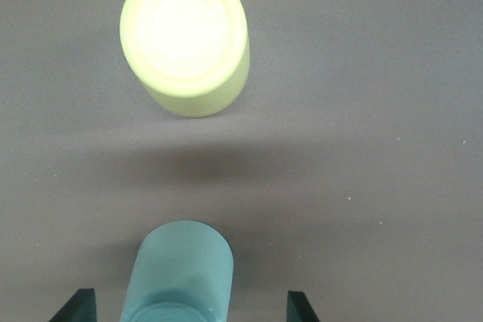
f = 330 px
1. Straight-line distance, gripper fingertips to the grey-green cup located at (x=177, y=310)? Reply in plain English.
The grey-green cup located at (x=177, y=310) is located 0.011 m from the end effector's fingertips.
